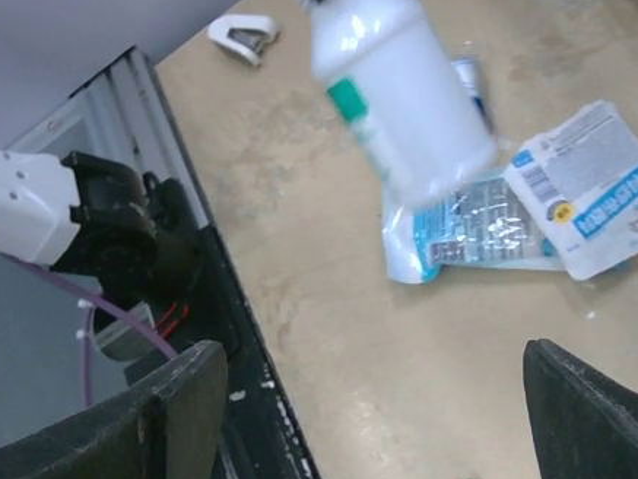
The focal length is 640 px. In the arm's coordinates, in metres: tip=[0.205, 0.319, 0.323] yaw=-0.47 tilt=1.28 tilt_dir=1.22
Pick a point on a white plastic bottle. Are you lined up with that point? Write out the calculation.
White plastic bottle: pixel (384, 70)
Spot straight below the gripper: (552, 463)
Offset right in the image ~ -0.008 m
Offset up in the image ~ 0.105 m
Image right, in the arm's axes = (cos(yaw), sin(yaw)) = (cos(-0.47), sin(-0.47)) = (0.892, -0.453)
Image up, in the arm's axes = (-sin(yaw), cos(yaw)) = (0.453, 0.892)
Move = offset right * image right + offset up * image up = -0.008 * (0.892, -0.453) + 0.105 * (0.453, 0.892) = (0.040, 0.097) m
Target = tip + move = (0.205, 0.319) + (0.040, 0.097) = (0.245, 0.416) m
Length of the move = sqrt(0.040**2 + 0.097**2) = 0.105 m
Lined up (within 0.02 m)? 0.105 >= 0.02, so no
